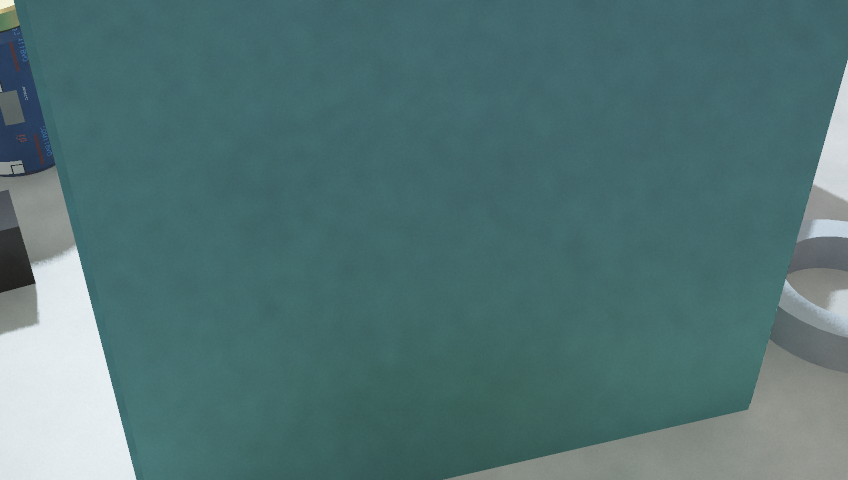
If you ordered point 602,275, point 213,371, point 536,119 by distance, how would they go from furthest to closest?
point 602,275 → point 213,371 → point 536,119

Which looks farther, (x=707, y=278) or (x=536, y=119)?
(x=707, y=278)

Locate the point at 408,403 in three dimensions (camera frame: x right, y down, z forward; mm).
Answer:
(-7, 72, 436)

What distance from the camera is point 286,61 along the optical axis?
0.325 meters

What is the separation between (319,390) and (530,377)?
3.85 inches

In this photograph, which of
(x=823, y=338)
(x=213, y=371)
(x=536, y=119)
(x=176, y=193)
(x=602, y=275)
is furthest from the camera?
(x=823, y=338)

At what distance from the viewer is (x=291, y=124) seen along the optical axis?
339 millimetres

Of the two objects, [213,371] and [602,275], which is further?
[602,275]

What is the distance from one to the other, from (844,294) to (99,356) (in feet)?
1.407

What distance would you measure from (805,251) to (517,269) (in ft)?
0.877

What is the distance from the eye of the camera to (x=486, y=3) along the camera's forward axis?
0.334 metres

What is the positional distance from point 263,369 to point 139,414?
0.052 meters

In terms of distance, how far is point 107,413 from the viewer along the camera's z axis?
50.7cm

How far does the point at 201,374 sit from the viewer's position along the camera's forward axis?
1.288ft

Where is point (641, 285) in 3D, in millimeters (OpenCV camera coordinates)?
(95, 20, 435)

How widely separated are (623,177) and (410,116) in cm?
9.7

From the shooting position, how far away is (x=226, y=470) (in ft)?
1.404

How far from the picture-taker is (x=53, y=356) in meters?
0.541

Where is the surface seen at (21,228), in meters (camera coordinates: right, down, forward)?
(-0.258, -0.007, 0.636)

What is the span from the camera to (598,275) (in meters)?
0.424

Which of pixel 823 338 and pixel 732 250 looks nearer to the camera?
pixel 732 250

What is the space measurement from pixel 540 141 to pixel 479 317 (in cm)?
8.5

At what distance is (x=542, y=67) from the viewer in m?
0.355
